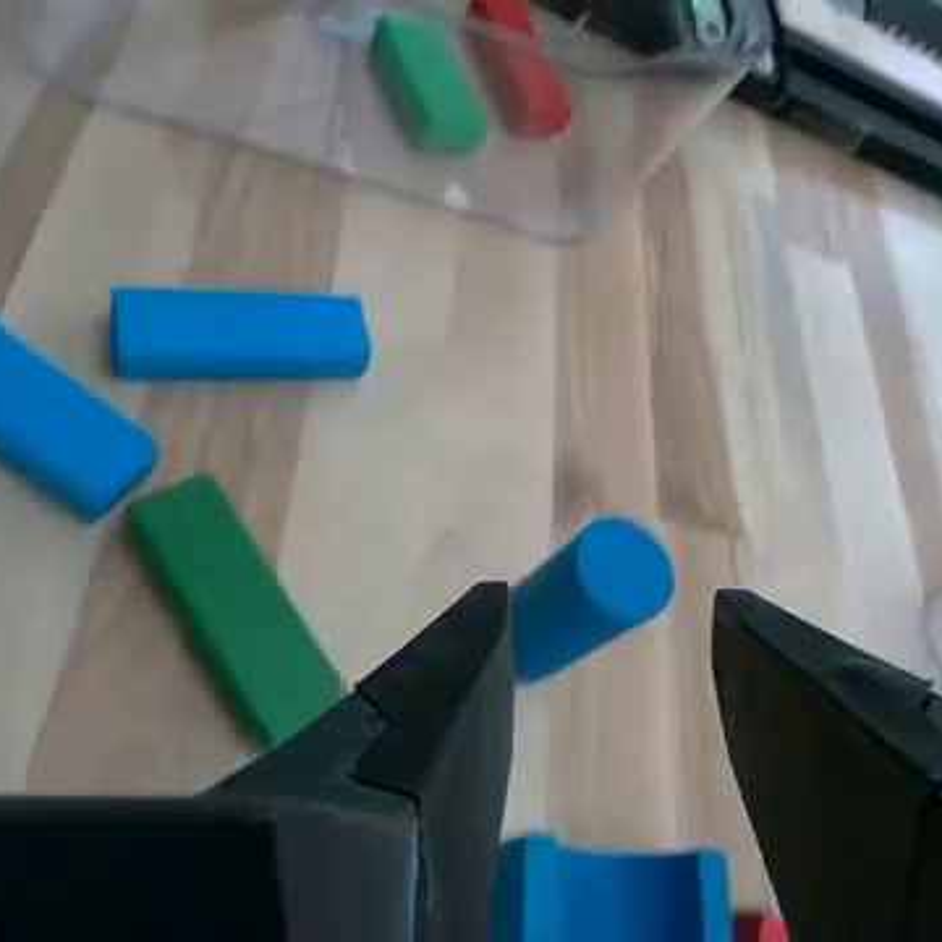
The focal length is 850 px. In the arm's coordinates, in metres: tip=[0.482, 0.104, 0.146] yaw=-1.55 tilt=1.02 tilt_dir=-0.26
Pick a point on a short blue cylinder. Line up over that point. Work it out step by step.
Short blue cylinder: at (587, 595)
Spot straight below the gripper: (363, 834)
Error right in the image ≈ 0.036 m
Error up in the image ≈ 0.048 m
Image right, in the arm's axes = (cos(yaw), sin(yaw)) = (cos(-1.55), sin(-1.55)) = (0.021, -1.000)
Image up, in the arm's axes = (-sin(yaw), cos(yaw)) = (1.000, 0.021)
Move = error right × image right + error up × image up = 0.036 × (0.021, -1.000) + 0.048 × (1.000, 0.021) = (0.049, -0.035) m
New position = tip + move = (0.482, 0.104) + (0.049, -0.035) = (0.531, 0.069) m
Length of the move = √(0.049² + (-0.035)²) = 0.060 m
Lined up already (within 0.02 m)? 0.060 ≥ 0.02, so no
